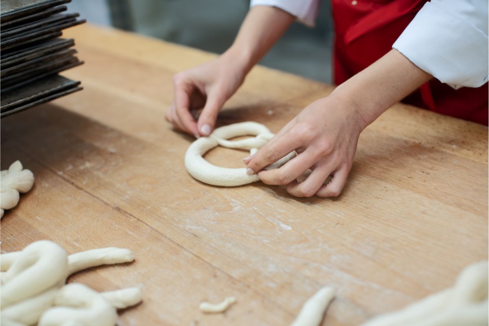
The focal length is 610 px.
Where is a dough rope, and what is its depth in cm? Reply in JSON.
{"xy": [223, 140], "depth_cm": 79.0}
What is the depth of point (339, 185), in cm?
66.5
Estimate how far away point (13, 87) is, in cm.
72.5
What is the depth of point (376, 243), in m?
0.61
